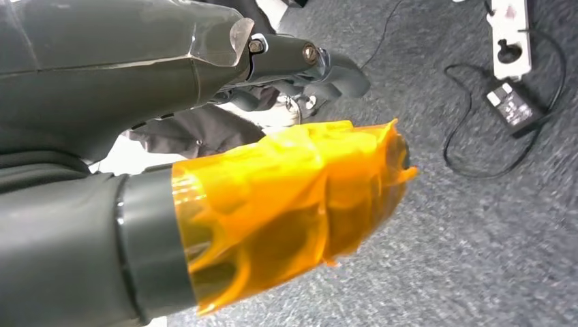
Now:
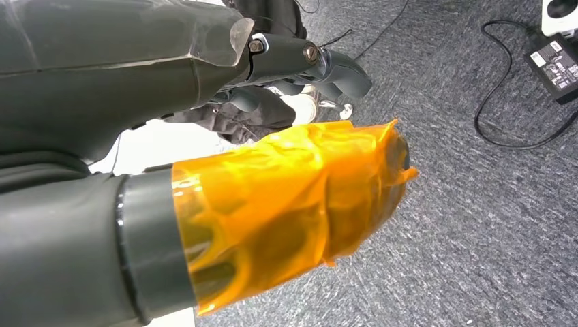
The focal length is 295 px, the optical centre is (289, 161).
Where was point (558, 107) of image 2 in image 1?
[514, 142]
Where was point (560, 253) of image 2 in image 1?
[526, 277]
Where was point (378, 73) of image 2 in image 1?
[355, 108]
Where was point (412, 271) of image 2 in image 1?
[392, 300]
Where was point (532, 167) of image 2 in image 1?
[496, 195]
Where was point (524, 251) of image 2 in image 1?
[494, 276]
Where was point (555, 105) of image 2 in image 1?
[511, 139]
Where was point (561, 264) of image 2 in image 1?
[528, 288]
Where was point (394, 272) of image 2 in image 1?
[374, 302]
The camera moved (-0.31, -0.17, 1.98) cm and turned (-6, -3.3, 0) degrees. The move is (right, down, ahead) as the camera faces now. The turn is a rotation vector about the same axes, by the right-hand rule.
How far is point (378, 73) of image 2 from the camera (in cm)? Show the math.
In image 1: (355, 108)
Lens distortion: small
Corrected for the turn = (355, 108) rotated by (6, 3.3, 0) degrees = (375, 74)
Disparity in x = 375 - 378 = -3 px, too small to triangulate
Estimated depth ≈ 76.7 cm
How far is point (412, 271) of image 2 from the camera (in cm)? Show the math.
In image 1: (392, 300)
Lens distortion: small
Corrected for the turn = (392, 300) rotated by (6, 3.3, 0) degrees = (407, 266)
Disparity in x = 407 - 412 = -5 px, too small to triangulate
Estimated depth ≈ 56.8 cm
